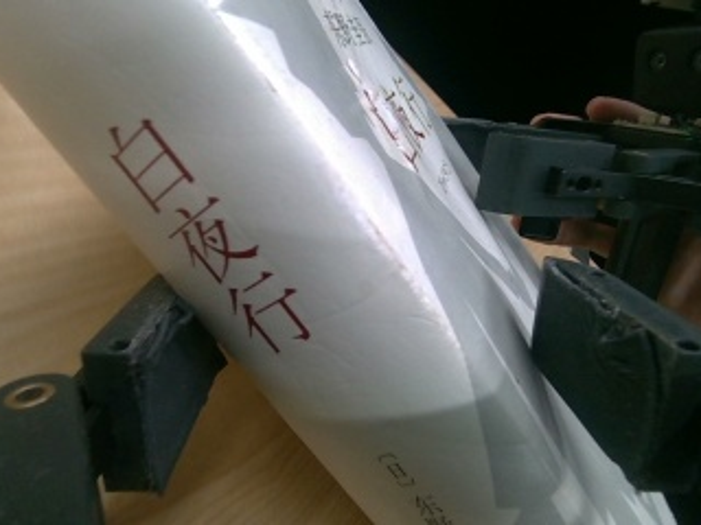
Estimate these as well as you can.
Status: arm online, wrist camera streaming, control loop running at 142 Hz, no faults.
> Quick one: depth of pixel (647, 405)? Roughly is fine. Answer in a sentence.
Pixel (647, 405) has a depth from the camera of 3 inches.
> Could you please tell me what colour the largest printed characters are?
The largest printed characters are dark red.
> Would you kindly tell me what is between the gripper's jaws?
A white book with a shiny cover is between the gripper's jaws.
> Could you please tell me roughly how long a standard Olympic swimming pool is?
A standard Olympic swimming pool is 50 metres long.
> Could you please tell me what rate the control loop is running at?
142 Hz
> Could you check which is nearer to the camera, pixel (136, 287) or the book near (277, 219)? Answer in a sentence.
Between pixel (136, 287) and the book near (277, 219), the one that comes first in depth is the book near (277, 219).
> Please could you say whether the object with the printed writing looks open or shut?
It looks shut.
